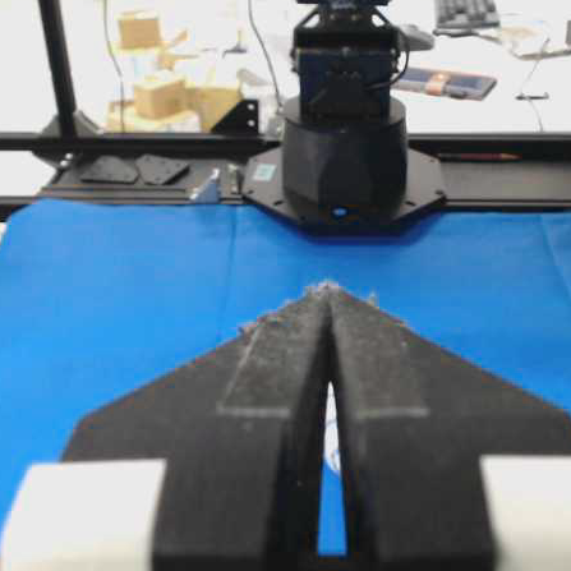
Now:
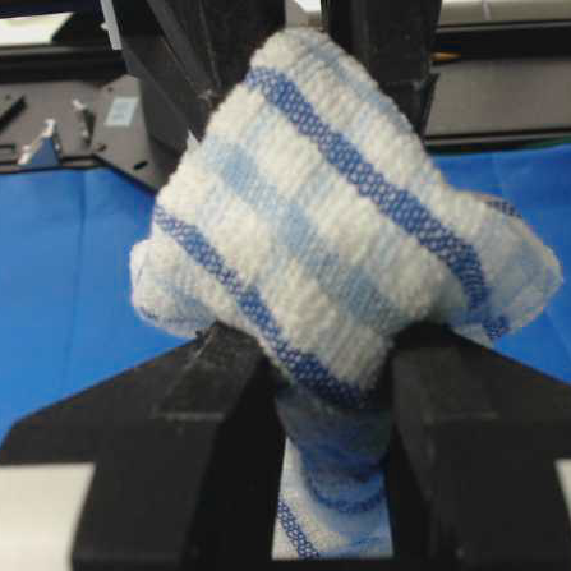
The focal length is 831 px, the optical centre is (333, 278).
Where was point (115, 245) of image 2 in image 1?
[257, 252]
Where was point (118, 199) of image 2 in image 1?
[260, 226]
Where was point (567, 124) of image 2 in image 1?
out of view
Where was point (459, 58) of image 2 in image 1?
[519, 158]
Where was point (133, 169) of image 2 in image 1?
[273, 204]
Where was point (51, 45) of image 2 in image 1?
[210, 134]
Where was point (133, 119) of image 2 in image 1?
[273, 176]
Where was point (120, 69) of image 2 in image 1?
[264, 148]
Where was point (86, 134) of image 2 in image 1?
[235, 188]
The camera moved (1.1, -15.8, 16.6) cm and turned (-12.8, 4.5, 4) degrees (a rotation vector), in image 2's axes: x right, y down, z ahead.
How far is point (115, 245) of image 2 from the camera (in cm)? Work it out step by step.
In image 1: (257, 252)
Lens distortion: small
With the camera's turn undone = (257, 252) rotated by (12.8, -4.5, -4) degrees = (178, 68)
Parallax in y = 68 - 245 = -177 px
Pixels from centre = 68 - 278 = -210 px
Depth = (focal length * move down - pixels from centre * move ahead) / parallax = (831 * (-15.8) - (-210) * 16.6) / (-177) = (-13129.8 - (-3486)) / (-177) = -9643.8 / (-177) = 54.5 cm
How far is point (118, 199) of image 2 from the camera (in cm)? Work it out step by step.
In image 1: (260, 226)
Lens distortion: small
With the camera's turn undone = (260, 226) rotated by (12.8, -4.5, -4) degrees = (179, 40)
Parallax in y = 40 - 199 = -159 px
Pixels from centre = 40 - 278 = -238 px
Depth = (focal length * move down - pixels from centre * move ahead) / parallax = (831 * (-15.8) - (-238) * 16.6) / (-159) = (-13129.8 - (-3950.8)) / (-159) = -9179 / (-159) = 57.7 cm
